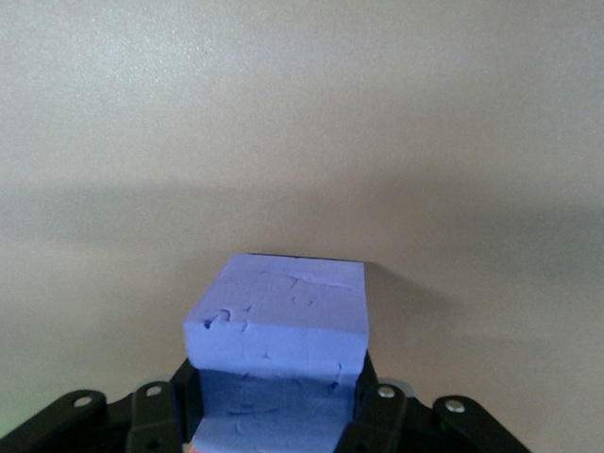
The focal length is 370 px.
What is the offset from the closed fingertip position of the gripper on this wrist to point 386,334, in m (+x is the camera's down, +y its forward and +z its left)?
(-0.010, 0.020, -0.051)

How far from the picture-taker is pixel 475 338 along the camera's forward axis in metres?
0.179

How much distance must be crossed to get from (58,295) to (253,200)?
0.124 m

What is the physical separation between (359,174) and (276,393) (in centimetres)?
9.8

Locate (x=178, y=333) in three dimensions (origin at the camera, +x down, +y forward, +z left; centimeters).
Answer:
(5.6, 19.6, 6.8)

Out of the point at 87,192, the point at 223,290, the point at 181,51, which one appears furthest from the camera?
the point at 87,192

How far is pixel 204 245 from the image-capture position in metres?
0.182

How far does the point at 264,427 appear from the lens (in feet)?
0.434

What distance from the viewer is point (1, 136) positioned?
0.180 metres

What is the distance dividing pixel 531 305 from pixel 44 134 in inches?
9.81

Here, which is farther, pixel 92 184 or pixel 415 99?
pixel 92 184

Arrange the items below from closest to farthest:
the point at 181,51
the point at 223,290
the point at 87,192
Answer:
1. the point at 223,290
2. the point at 181,51
3. the point at 87,192

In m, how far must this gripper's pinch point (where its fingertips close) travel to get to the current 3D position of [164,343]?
0.075

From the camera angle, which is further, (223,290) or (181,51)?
(181,51)

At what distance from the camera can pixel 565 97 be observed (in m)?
0.150

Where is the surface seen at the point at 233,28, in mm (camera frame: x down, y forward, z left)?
(-87, 156, 31)

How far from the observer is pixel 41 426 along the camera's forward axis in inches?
3.74

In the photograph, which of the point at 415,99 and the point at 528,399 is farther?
the point at 528,399

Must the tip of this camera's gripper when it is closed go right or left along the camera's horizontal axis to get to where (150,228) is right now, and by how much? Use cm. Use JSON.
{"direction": "left", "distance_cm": 6.7}

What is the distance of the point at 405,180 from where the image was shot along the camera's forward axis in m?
0.165

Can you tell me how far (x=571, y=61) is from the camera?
14.7 centimetres

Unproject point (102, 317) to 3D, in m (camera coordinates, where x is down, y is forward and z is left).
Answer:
(0.048, 0.199, 0.111)

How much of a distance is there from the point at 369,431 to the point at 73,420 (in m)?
0.078

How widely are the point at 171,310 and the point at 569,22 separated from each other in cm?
22.1

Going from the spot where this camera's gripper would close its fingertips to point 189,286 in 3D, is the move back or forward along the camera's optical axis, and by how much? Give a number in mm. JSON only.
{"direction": "forward", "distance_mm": 25}

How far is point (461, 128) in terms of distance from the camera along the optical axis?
0.157m

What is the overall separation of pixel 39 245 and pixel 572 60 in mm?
265
